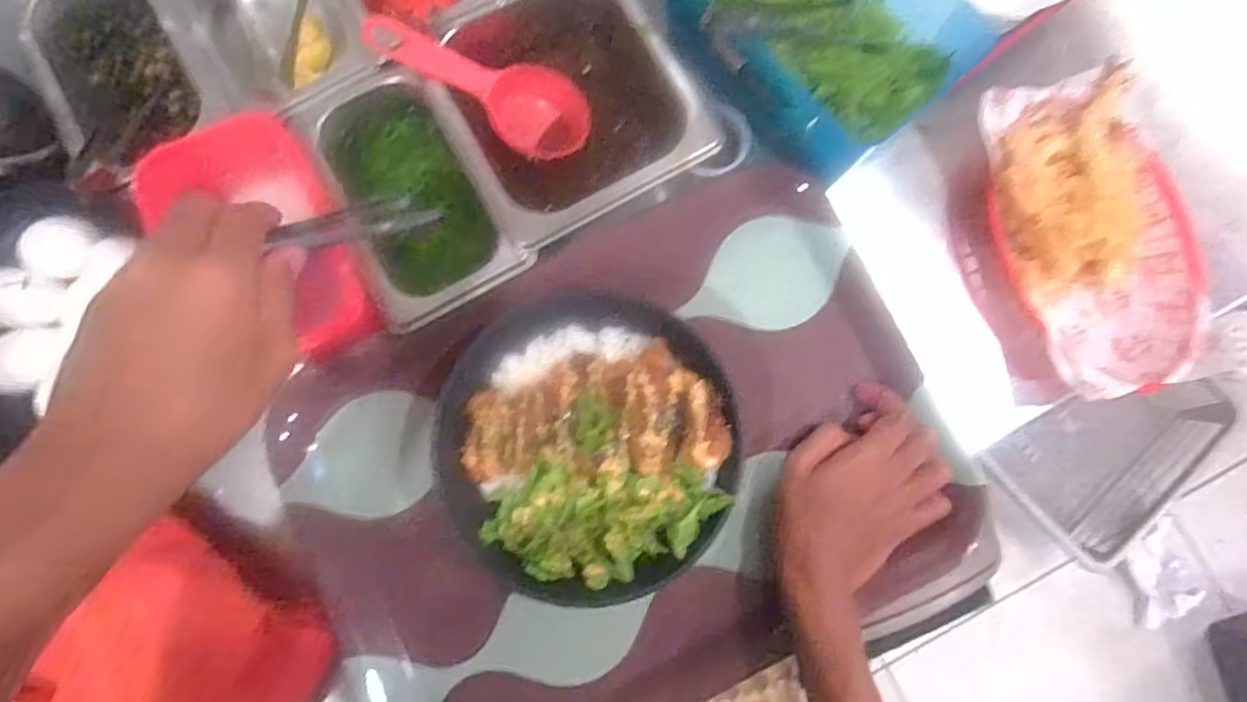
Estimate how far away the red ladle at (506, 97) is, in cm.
48.0
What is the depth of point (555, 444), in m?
0.409
